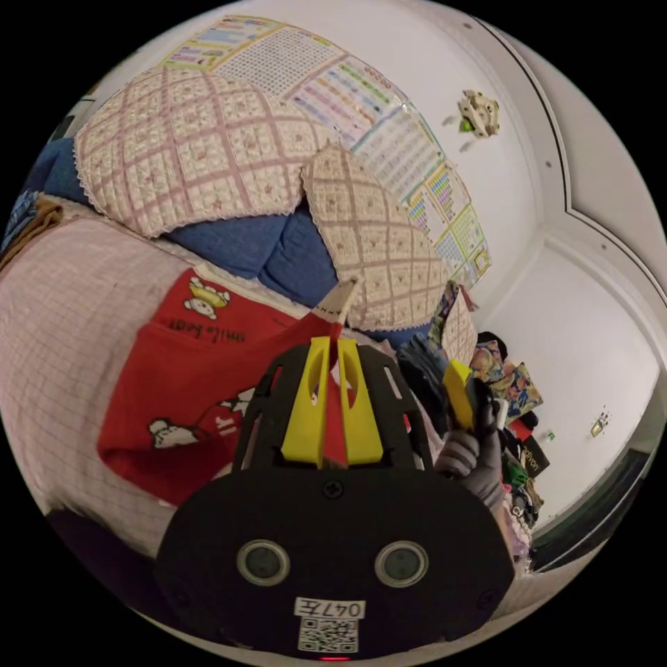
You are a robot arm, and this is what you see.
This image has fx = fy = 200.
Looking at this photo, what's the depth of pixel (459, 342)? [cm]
153.9 cm, roughly.
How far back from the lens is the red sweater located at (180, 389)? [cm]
Around 22.2 cm.
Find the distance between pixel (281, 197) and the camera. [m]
It's roughly 0.559 m from the lens.
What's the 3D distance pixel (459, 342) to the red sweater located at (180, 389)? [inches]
I get 73.7 in.
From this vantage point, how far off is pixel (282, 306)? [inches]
Estimated at 24.8 in.
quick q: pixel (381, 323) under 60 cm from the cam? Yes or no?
No.
